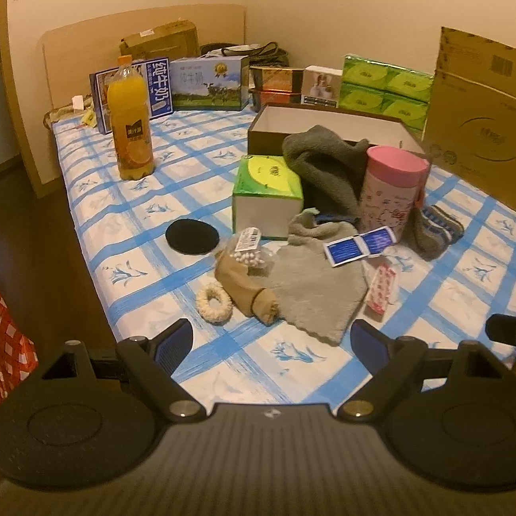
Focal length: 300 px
The wider of the cream scrunchie and the orange juice bottle in real life is the orange juice bottle.
Horizontal centring requires the orange juice bottle to move toward the right.
To place the cream scrunchie at the light grey fluffy cloth at pixel [318, 296], the robot would have to move it horizontally to the right in the image.
Measured along the camera's axes, the move that sends the box at pixel [267, 197] to where the light grey fluffy cloth at pixel [318, 296] is comes to 6.2 cm right, 12.8 cm down and 5.2 cm back.
The way the cream scrunchie must go, vertically in the frame, to land at the orange juice bottle is up.
Horizontal move in the image needed to bring the dark grey towel at pixel [329, 165] to the orange juice bottle: left.
The answer for where the light grey fluffy cloth at pixel [318, 296] is vertically in the image relative to the dark grey towel at pixel [329, 165] is down.
